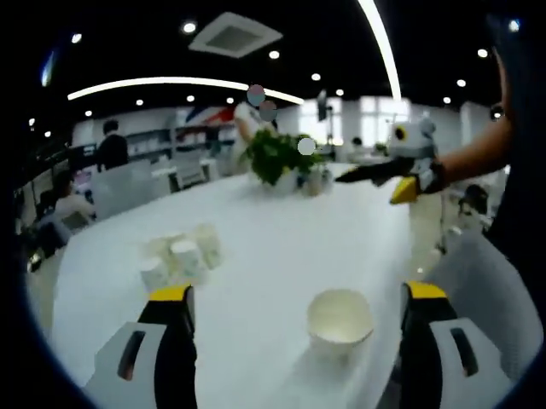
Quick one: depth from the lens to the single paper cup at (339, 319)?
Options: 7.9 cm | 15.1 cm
15.1 cm
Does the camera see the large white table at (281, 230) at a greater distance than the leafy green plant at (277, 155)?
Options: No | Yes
No
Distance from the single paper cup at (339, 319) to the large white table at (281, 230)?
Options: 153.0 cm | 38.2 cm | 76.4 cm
38.2 cm
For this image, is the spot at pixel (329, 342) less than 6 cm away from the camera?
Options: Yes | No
No
